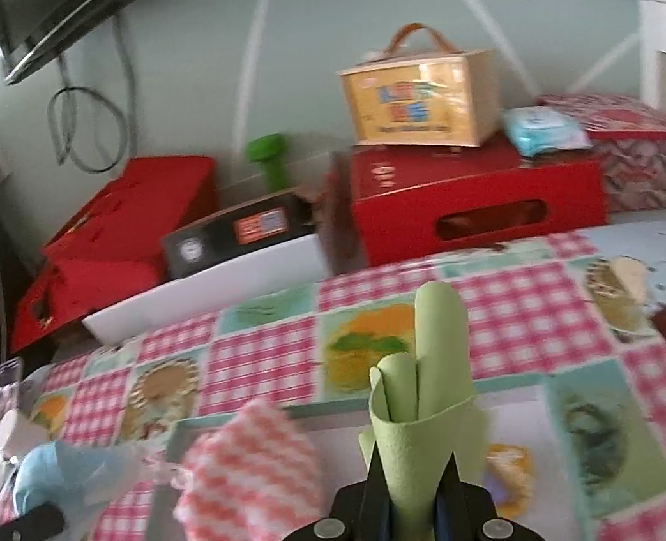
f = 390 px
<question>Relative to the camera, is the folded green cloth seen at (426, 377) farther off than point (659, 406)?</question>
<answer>No</answer>
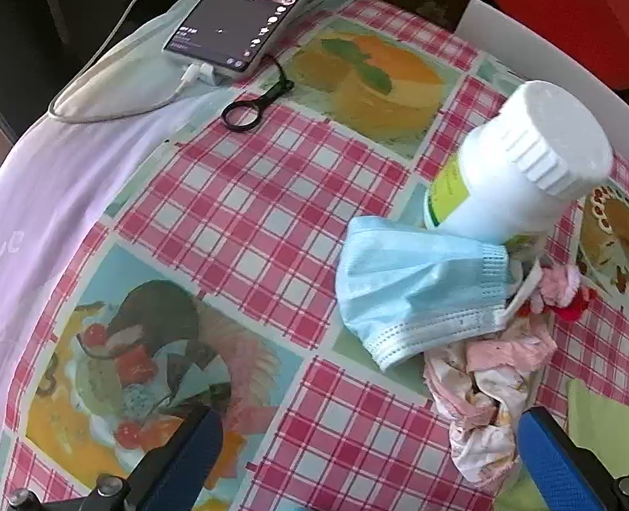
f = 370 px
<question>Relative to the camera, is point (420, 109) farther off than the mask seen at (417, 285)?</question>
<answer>Yes</answer>
